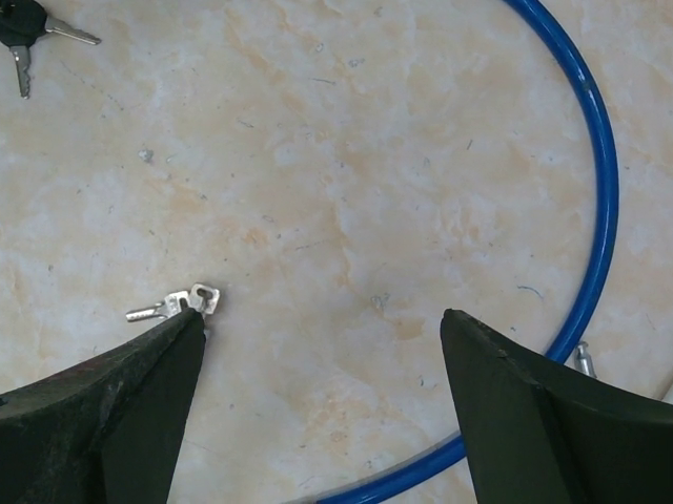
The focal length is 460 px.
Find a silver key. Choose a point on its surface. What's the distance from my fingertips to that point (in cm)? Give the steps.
Where the fingertips would meet: pixel (325, 318), depth: about 14.9 cm
Silver key: pixel (57, 26), depth: about 27.7 cm
Ahead = object depth - fingertip depth = 27.7 - 14.9 = 12.8 cm
Right of the fingertips: about -16.9 cm
Down from the fingertips: about -16.1 cm
Total distance = sqrt(ahead^2 + right^2 + down^2) = sqrt(12.8^2 + (-16.9)^2 + (-16.1)^2) = 26.6 cm
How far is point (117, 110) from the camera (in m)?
0.281
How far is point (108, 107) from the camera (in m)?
0.281
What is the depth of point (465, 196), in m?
0.296
